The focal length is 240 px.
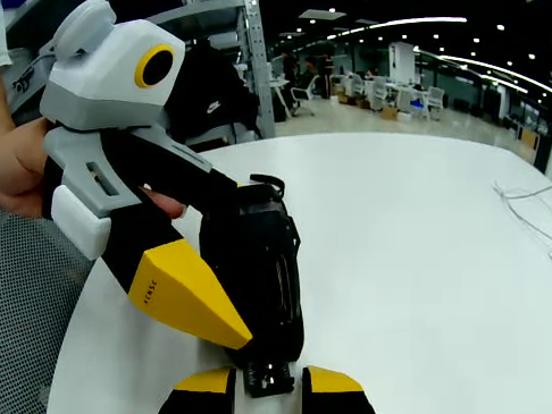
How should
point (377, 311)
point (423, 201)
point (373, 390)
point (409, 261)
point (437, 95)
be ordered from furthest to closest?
1. point (437, 95)
2. point (423, 201)
3. point (409, 261)
4. point (377, 311)
5. point (373, 390)

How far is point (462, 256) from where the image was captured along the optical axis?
0.584 feet

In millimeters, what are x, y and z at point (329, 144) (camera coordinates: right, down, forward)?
(99, -118, 431)

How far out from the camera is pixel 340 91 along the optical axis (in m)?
4.363

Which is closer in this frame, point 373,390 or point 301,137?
point 373,390

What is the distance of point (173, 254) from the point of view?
0.081 meters

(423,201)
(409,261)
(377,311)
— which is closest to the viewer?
(377,311)

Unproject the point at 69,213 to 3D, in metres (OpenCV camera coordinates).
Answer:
(-0.075, -0.002, 0.065)

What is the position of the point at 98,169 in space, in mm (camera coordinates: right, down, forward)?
(-76, -20, 83)

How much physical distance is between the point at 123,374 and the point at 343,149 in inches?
16.94

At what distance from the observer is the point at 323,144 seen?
0.432m

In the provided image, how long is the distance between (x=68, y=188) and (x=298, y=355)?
12.8 centimetres

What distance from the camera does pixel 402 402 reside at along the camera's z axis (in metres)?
0.089

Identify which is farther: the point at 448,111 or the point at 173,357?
the point at 448,111

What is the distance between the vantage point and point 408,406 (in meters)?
0.086

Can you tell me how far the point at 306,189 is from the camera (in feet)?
0.940

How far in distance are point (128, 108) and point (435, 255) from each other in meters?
0.256

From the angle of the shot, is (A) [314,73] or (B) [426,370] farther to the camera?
(A) [314,73]

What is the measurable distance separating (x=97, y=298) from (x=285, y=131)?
305.3 cm

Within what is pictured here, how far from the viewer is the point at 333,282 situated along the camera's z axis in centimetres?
17.0

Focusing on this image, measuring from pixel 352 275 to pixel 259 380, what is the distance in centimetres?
10.9

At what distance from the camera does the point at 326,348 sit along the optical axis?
0.415ft

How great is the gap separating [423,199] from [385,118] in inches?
153.58
